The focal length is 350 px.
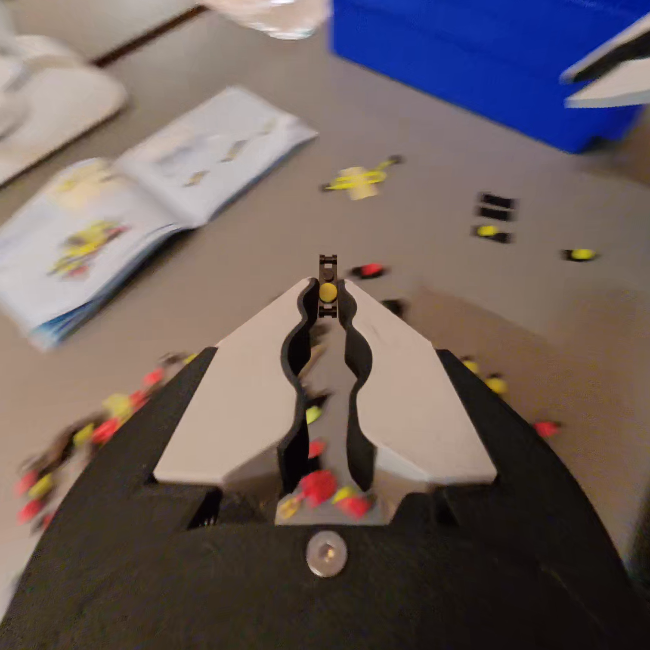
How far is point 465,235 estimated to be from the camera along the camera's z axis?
0.270 meters

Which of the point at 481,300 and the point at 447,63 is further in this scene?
the point at 447,63

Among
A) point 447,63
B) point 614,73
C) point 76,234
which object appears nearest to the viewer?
point 614,73

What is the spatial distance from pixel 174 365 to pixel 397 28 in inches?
13.31

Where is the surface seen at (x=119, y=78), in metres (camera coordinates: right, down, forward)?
(-0.200, -0.243, 0.340)

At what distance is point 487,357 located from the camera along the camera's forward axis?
233 mm

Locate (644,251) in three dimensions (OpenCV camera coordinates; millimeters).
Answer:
(253, -58, 265)

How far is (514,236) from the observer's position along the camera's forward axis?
270 mm

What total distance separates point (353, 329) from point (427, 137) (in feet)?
0.933

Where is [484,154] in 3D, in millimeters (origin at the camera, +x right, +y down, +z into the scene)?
(145, -154, 304)

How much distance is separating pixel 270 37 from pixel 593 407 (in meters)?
0.454

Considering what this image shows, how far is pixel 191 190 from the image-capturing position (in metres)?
0.280

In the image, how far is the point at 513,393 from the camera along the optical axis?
8.79 inches

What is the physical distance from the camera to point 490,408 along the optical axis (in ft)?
0.255

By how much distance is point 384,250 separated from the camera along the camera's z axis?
0.265m

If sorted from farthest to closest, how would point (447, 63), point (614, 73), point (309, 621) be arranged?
point (447, 63), point (614, 73), point (309, 621)

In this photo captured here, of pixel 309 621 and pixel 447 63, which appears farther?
pixel 447 63

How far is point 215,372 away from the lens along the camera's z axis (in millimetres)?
89

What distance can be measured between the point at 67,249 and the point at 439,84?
13.53 inches

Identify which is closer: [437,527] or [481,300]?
[437,527]

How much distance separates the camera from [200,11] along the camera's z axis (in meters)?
0.386

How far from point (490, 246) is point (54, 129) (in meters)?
0.384

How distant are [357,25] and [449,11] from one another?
3.58 inches
